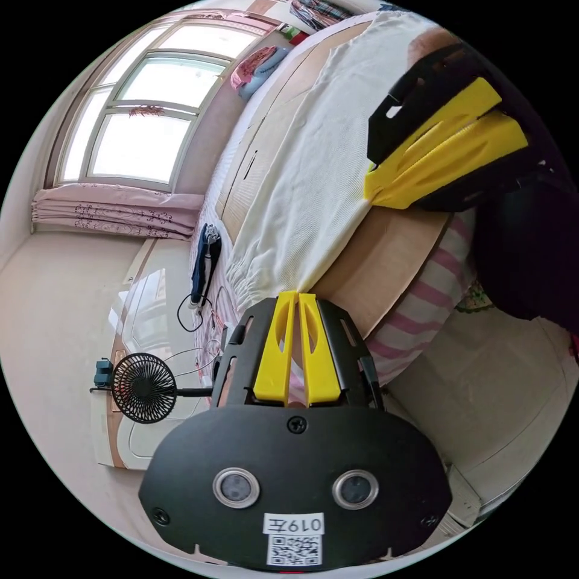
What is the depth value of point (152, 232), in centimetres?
163.2 centimetres
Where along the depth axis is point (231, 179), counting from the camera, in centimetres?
73.5 centimetres
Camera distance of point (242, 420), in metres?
0.047 metres
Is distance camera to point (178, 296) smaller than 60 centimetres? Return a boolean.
false
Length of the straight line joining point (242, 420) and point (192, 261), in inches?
66.3 inches
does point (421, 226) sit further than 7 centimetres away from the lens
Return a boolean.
true
